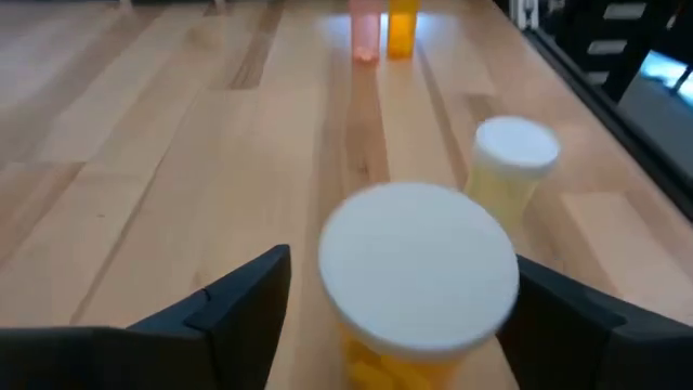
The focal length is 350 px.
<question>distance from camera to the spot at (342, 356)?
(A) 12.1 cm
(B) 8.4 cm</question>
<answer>A</answer>
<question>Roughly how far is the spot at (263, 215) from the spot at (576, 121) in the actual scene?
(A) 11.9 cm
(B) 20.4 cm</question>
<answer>B</answer>
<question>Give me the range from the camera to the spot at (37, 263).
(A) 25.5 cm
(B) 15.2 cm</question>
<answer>B</answer>
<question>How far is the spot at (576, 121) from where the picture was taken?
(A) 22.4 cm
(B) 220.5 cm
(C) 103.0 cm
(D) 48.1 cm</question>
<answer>A</answer>
